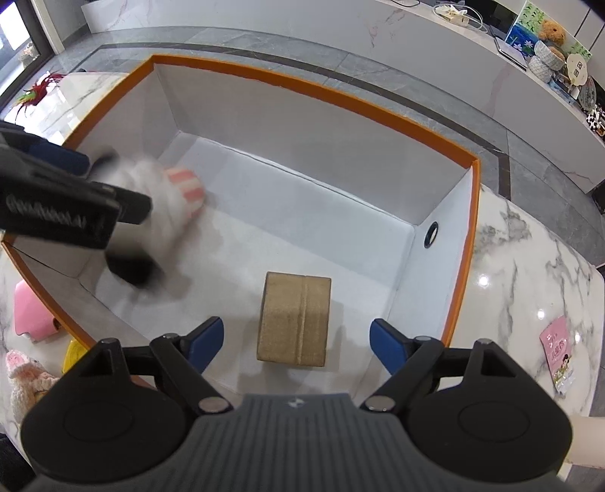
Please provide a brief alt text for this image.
Robotic grippers at an open, orange-rimmed white box holding a small cardboard box.

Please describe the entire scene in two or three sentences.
A white box with an orange rim stands open on a white marble-patterned surface, with a small brown cardboard box inside it and a blurred, pale plush-like object near its left side. Black robotic gripper parts with blue pads extend into the view from the bottom and the left. Plush toys and other small items lie around the box, and a grey tiled floor and a curved white counter are visible in the background.

The surface at (367, 77) is how far from the camera, in centimetres? No need to be exact. Number only.
101

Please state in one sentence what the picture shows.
The picture shows a robot's view into an open white box with an orange rim, which contains a small brown cardboard box, while a blurred plush-like object appears beside a second gripper on the left.

What is the depth value of the surface at (492, 221), in centimetres? No need to be exact. Number only.
31

Could you estimate how far the surface at (238, 42) is from the camera, in centimetres? No need to be exact. Number only.
108

Check whether the distance from the camera to the brown cardboard carton located at (295, 318) exceeds 9 cm.
yes

